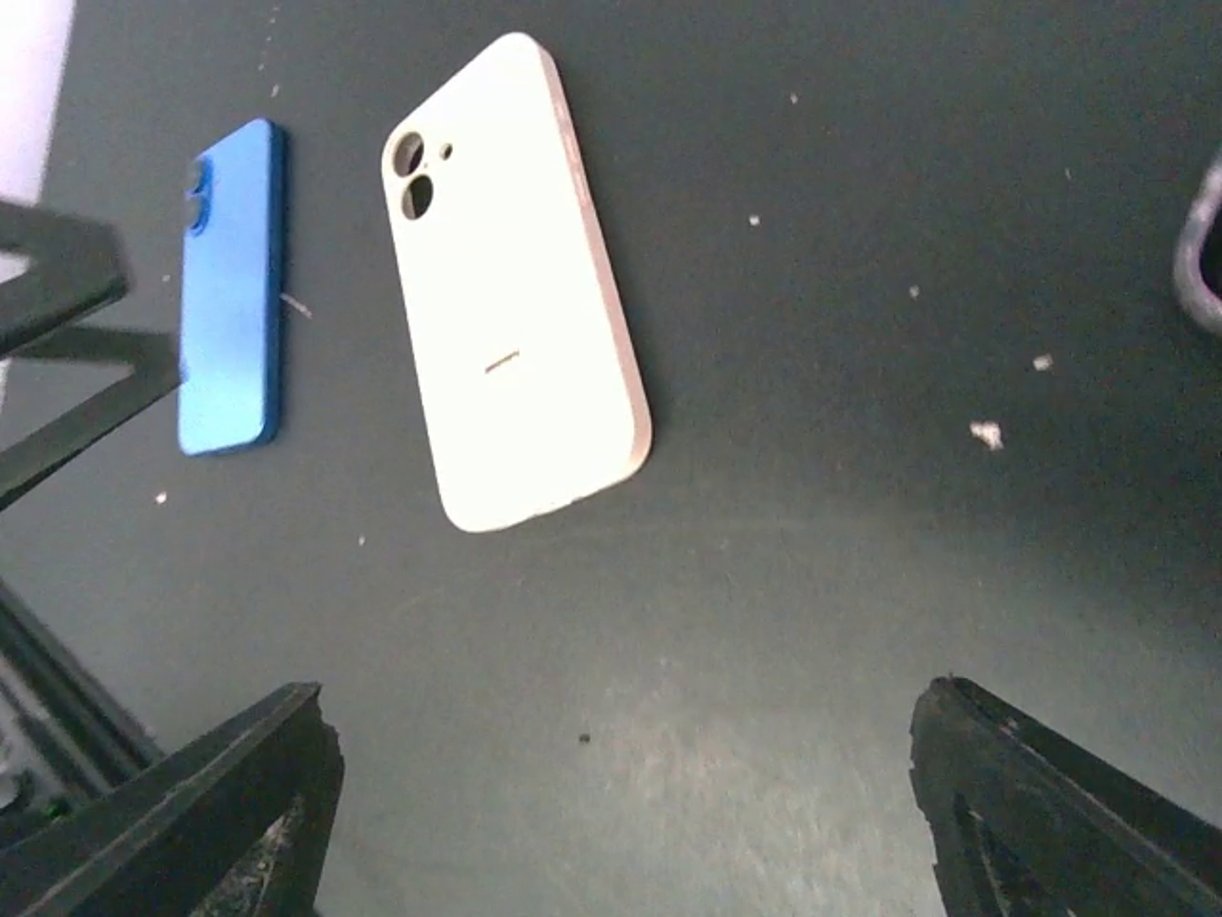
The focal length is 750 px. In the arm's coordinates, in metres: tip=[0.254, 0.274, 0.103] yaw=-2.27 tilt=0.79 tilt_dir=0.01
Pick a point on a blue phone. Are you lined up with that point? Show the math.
Blue phone: at (235, 180)
Going straight down, the gripper lands at: (850, 643)
Gap right in the image ≈ -0.261 m
Gap up in the image ≈ 0.187 m
Image right, in the arm's axes = (cos(yaw), sin(yaw)) = (cos(-2.27), sin(-2.27)) = (-0.644, -0.765)
Image up, in the arm's axes = (-sin(yaw), cos(yaw)) = (0.765, -0.644)
Move = gap right × image right + gap up × image up = -0.261 × (-0.644, -0.765) + 0.187 × (0.765, -0.644) = (0.311, 0.079) m
New position = tip + move = (0.254, 0.274) + (0.311, 0.079) = (0.565, 0.353) m
Length of the move = √(0.311² + 0.079²) = 0.321 m
Lined up (within 0.02 m)? 0.321 ≥ 0.02, so no
